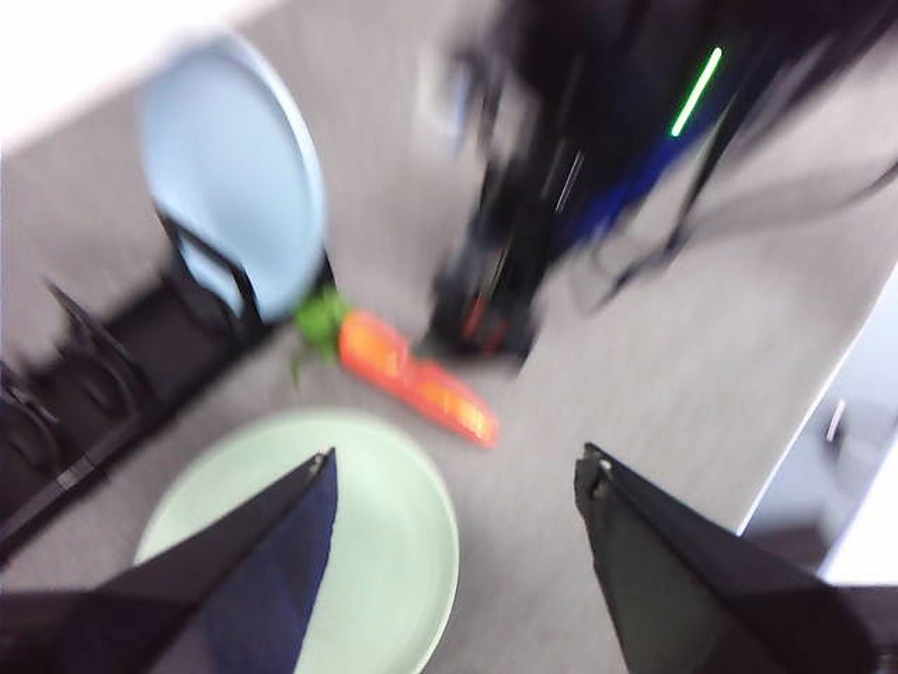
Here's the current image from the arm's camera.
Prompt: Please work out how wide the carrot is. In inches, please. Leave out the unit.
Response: 1.6

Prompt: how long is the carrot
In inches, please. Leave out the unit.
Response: 5.7

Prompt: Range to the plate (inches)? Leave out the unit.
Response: 16.7

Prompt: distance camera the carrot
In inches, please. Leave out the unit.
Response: 18.7

